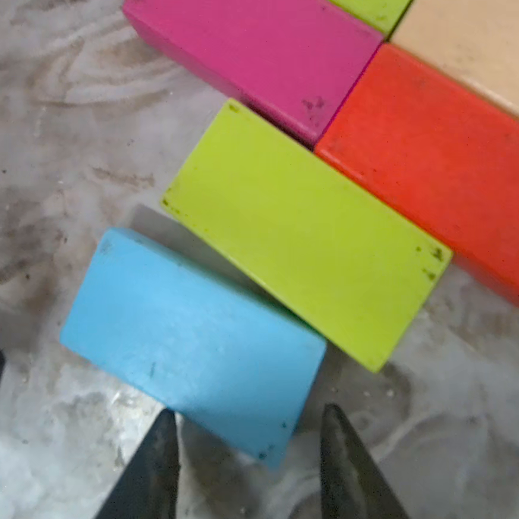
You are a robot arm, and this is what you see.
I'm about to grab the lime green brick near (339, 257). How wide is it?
29 mm
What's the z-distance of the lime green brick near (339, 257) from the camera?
87 mm
